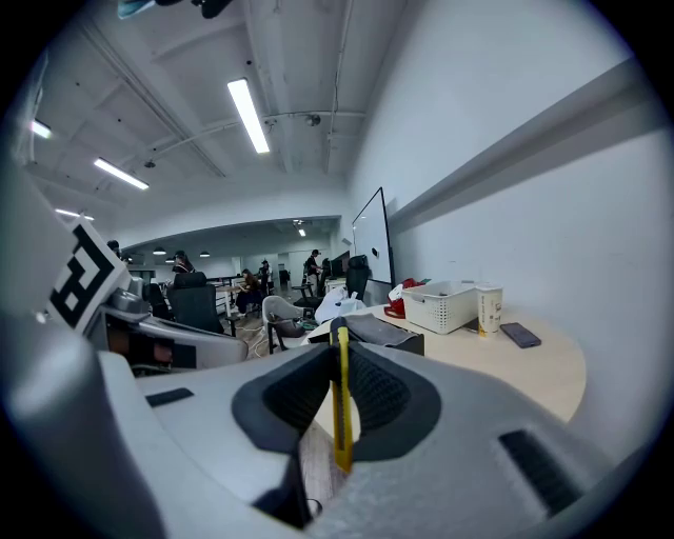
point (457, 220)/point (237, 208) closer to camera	Point (457, 220)
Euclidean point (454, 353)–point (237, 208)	3.94 m
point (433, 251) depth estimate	1.13 m
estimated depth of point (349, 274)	2.12 m
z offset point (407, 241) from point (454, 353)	1.13 m
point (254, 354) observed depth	1.74 m
